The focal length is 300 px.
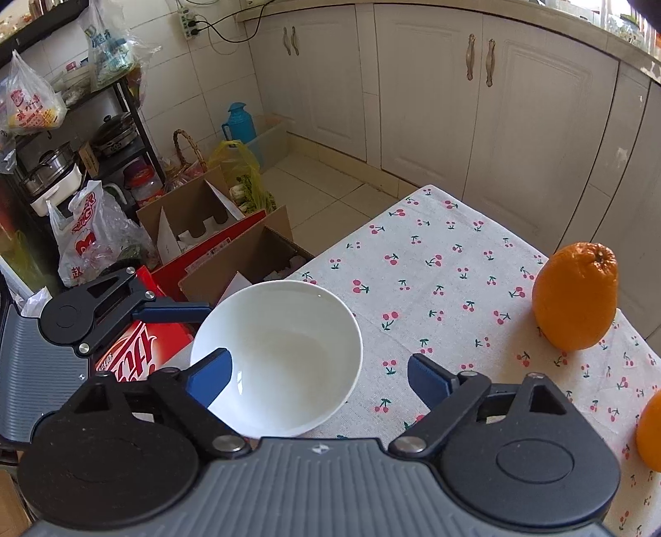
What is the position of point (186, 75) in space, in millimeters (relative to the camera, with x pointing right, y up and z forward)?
(-650, 1016, 1148)

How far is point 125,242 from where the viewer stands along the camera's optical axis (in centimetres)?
89.8

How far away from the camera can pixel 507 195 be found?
2.601 feet

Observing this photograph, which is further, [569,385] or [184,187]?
[184,187]

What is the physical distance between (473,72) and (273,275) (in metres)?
0.785

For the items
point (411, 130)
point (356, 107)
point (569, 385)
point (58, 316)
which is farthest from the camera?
point (356, 107)

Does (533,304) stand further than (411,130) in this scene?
No

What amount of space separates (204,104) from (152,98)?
28.7cm

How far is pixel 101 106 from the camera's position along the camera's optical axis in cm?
96.1

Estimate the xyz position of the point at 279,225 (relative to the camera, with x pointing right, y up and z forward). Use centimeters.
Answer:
(-9.2, 13.4, 69.5)

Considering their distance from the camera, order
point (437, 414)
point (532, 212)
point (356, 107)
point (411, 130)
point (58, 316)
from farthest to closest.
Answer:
1. point (356, 107)
2. point (411, 130)
3. point (532, 212)
4. point (58, 316)
5. point (437, 414)

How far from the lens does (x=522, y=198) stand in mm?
754

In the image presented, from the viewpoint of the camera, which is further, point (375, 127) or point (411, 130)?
point (375, 127)

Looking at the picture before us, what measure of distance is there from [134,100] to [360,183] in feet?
3.335

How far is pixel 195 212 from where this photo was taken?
90.3 centimetres

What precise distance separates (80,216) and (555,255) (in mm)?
1169

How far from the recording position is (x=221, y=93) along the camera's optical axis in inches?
52.26

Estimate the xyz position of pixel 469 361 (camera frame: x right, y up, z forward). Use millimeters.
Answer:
(116, -60, 213)

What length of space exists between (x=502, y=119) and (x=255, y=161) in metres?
0.870

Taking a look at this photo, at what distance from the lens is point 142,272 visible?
52.6 centimetres

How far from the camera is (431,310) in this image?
245 mm

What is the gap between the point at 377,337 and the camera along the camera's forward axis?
237mm

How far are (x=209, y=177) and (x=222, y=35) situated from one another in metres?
0.935
